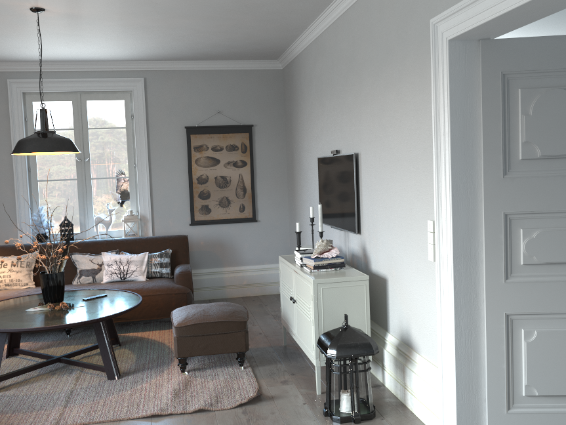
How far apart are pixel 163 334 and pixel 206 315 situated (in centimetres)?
125

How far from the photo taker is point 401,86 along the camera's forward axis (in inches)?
137

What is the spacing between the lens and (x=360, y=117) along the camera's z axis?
4.23m

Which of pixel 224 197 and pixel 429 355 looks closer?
pixel 429 355

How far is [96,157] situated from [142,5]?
2588 mm

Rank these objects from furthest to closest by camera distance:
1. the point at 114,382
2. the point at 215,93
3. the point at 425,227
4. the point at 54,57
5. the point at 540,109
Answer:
the point at 215,93 → the point at 54,57 → the point at 114,382 → the point at 425,227 → the point at 540,109

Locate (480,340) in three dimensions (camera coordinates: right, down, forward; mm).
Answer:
(1009, 652, 2991)

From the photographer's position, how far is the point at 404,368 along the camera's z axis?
356cm

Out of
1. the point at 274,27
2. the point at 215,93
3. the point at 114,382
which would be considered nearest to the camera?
the point at 114,382

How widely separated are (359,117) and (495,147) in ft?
4.91

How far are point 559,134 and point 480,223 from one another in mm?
570

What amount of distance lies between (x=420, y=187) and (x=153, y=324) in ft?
11.1

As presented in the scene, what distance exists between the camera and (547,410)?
2.98 metres

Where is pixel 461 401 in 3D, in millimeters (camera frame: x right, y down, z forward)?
(912, 967, 2991)

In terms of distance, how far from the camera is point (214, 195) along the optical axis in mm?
6713

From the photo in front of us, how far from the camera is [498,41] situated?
9.37 ft

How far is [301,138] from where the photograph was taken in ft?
20.0

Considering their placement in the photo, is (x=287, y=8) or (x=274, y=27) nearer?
(x=287, y=8)

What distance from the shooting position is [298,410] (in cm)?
356

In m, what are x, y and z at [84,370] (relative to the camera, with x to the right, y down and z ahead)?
(-1.50, 1.20, 4.39)

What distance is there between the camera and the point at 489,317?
2960 mm

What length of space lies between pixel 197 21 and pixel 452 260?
3087mm

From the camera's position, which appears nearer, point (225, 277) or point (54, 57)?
point (54, 57)
